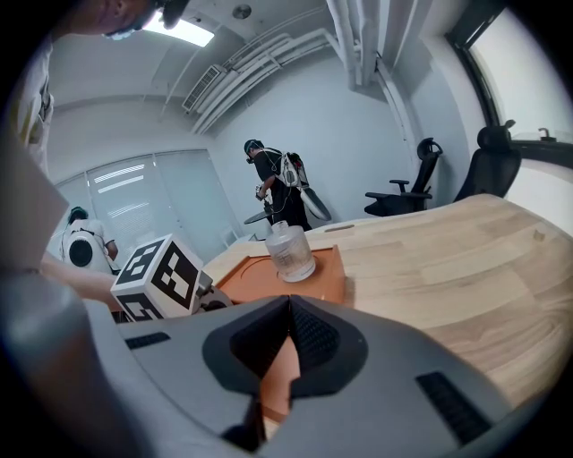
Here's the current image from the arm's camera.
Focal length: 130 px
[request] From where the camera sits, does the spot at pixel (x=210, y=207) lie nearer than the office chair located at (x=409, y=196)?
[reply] no
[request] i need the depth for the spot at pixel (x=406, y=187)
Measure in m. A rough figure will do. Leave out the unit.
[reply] 1.28
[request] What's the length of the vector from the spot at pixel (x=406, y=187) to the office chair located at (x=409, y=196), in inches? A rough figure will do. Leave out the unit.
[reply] 28
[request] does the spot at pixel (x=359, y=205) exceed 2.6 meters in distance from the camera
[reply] no
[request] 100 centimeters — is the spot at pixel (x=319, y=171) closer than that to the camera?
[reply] no
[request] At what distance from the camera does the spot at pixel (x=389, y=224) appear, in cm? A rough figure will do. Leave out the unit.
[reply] 38
